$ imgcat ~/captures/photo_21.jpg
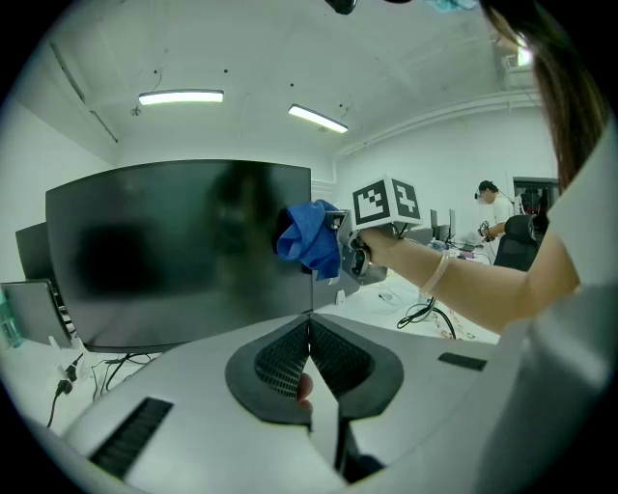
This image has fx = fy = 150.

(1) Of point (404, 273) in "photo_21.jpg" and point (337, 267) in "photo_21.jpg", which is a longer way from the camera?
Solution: point (337, 267) in "photo_21.jpg"
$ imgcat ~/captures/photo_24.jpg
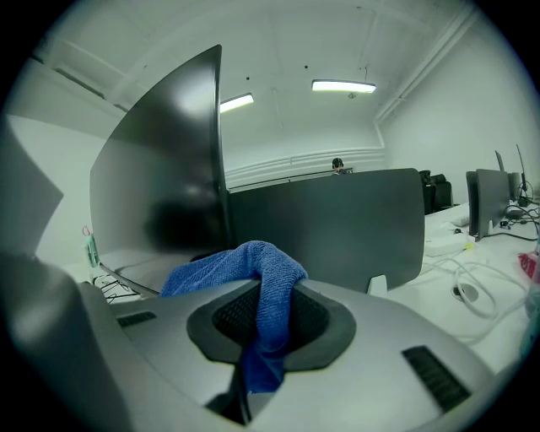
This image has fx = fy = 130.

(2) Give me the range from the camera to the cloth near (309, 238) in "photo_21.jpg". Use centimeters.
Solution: ~26.6 cm
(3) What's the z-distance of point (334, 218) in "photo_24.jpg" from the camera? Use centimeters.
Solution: ~19.4 cm
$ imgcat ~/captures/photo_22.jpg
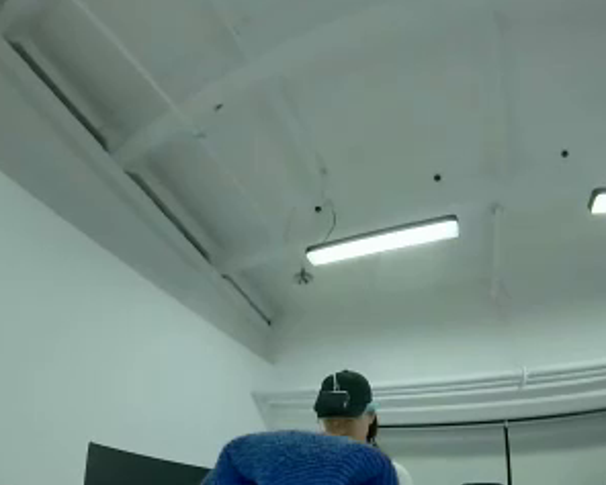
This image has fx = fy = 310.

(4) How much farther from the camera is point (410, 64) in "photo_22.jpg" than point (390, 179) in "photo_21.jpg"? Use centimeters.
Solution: 184.4 cm
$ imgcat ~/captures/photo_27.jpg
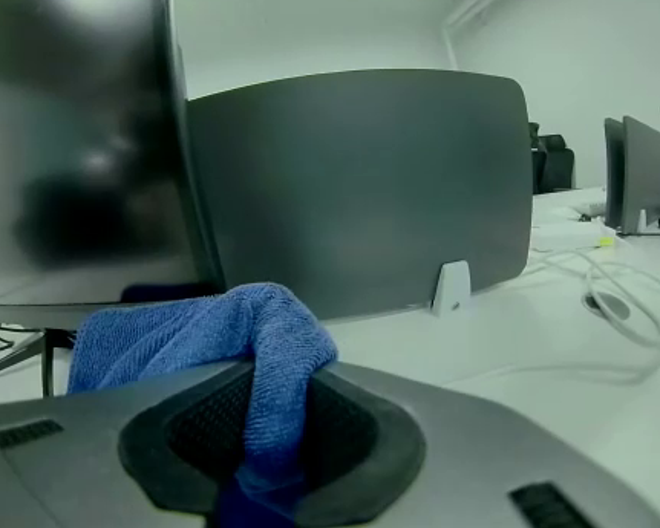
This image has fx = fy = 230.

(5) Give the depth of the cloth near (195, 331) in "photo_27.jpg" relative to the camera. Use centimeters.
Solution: ~8.6 cm
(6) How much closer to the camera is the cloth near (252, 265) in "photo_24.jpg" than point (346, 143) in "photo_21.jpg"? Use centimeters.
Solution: 299.0 cm
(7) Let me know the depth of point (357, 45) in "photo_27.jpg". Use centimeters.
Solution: ~221.0 cm
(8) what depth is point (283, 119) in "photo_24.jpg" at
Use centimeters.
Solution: ~263.5 cm
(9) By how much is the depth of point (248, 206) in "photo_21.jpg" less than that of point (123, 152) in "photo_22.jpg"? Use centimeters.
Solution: 217.2 cm
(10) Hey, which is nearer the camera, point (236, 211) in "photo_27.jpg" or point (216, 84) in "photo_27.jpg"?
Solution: point (236, 211) in "photo_27.jpg"
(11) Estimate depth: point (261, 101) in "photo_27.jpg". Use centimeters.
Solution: ~16.2 cm
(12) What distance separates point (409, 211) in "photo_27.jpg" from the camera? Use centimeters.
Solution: ~22.0 cm
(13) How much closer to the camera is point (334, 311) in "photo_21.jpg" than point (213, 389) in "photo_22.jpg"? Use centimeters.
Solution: 196.7 cm
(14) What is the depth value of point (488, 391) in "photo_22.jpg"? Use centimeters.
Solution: ~228.6 cm
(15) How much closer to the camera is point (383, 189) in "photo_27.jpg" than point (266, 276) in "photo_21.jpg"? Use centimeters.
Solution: 7.8 cm
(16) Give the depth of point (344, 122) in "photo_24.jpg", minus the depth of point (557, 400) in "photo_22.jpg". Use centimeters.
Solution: 34.7 cm
